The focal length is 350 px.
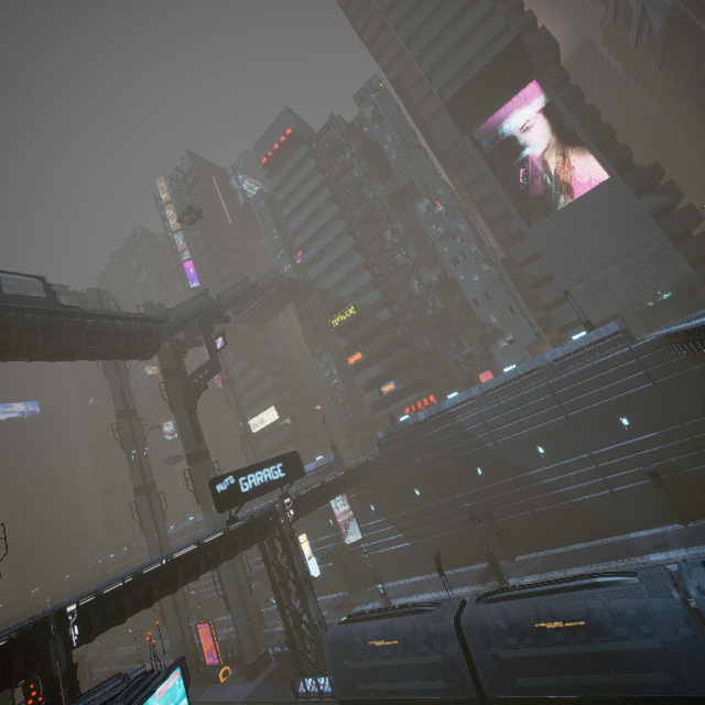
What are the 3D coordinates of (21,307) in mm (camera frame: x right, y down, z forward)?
(-21686, -2923, 23094)

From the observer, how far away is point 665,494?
78.5 ft

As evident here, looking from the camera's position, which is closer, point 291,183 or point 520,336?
point 520,336

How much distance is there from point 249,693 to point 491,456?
1045 inches

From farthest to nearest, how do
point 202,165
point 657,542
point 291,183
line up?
point 202,165
point 291,183
point 657,542

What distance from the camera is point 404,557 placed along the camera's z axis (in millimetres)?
35219

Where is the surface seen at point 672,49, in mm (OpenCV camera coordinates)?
(46185, -43800, 50875)

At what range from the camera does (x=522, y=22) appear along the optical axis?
139 feet

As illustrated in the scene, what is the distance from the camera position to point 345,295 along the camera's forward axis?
166ft

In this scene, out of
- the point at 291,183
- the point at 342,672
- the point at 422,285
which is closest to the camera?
the point at 342,672

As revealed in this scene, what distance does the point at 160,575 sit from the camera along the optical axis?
61.6 ft

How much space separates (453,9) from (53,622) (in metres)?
62.7

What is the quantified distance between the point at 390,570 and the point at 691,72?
7630 centimetres

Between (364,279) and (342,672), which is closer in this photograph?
(342,672)

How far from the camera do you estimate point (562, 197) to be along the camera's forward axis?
177ft

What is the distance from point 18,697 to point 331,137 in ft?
333

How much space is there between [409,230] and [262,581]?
1930 inches

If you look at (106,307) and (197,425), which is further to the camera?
(106,307)

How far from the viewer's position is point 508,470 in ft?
98.8

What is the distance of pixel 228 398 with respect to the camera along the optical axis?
176 feet

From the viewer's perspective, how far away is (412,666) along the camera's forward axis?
18656 mm

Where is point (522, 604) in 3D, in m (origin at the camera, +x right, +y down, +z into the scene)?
(11.10, 16.41, 22.98)

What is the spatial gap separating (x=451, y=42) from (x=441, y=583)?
57377 millimetres
